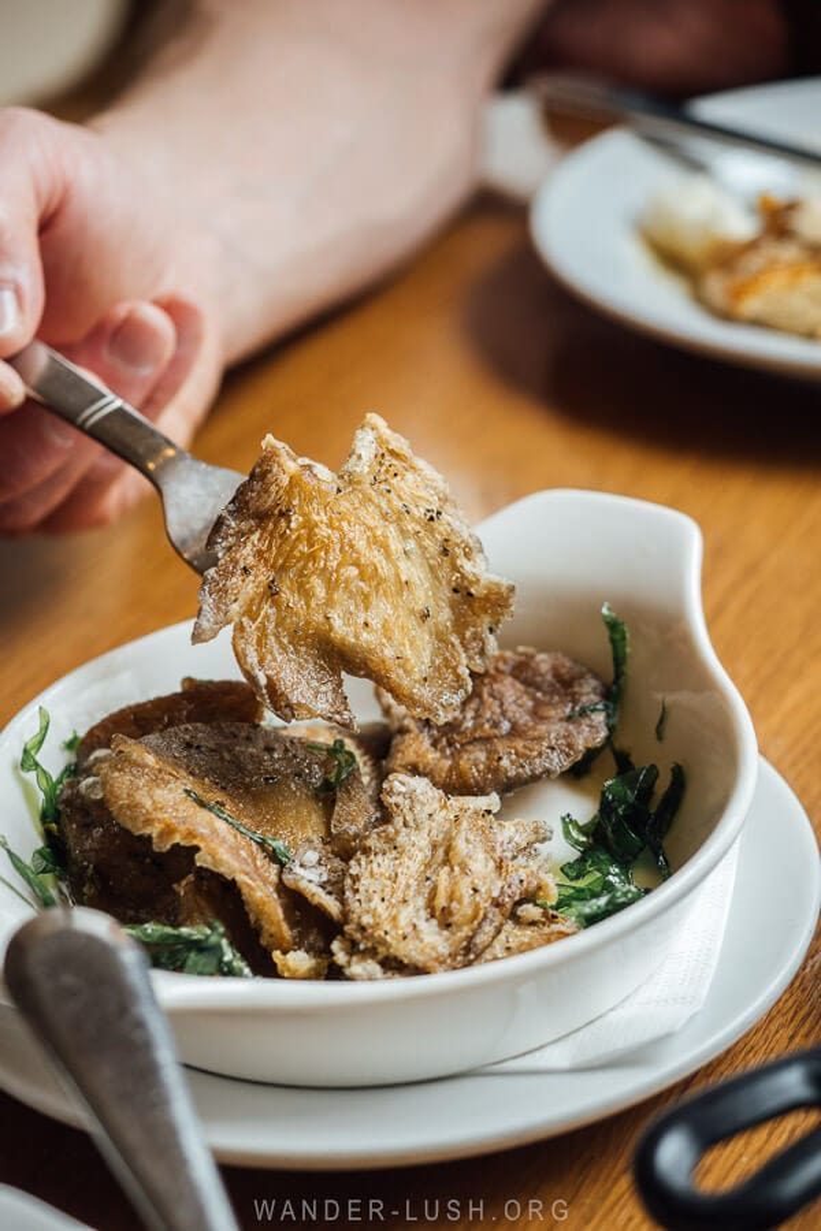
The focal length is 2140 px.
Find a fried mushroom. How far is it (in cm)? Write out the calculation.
Location: (352, 581)
Edges: (218, 521), (494, 647)
Size in pixels = sqrt((494 - 218)^2 + (647 - 521)^2) = 303 px
Actual size ≈ 5.8 cm
Depth = focal length * actual size / size in pixels = 2140 * 5.8 / 303 = 41.0 cm
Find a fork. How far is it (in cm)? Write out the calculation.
Location: (136, 447)
Edges: (26, 346), (215, 557)
Size in pixels = sqrt((215 - 26)^2 + (557 - 346)^2) = 283 px
Actual size ≈ 6.3 cm
Depth = focal length * actual size / size in pixels = 2140 * 6.3 / 283 = 47.6 cm
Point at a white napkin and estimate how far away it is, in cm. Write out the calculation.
Location: (652, 995)
Edges: (482, 1071), (736, 861)
Size in pixels = sqrt((736 - 482)^2 + (1071 - 861)^2) = 330 px
Actual size ≈ 5.8 cm
Depth = focal length * actual size / size in pixels = 2140 * 5.8 / 330 = 37.6 cm
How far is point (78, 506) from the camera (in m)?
0.598
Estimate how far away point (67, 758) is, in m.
0.428
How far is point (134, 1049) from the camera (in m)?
0.314
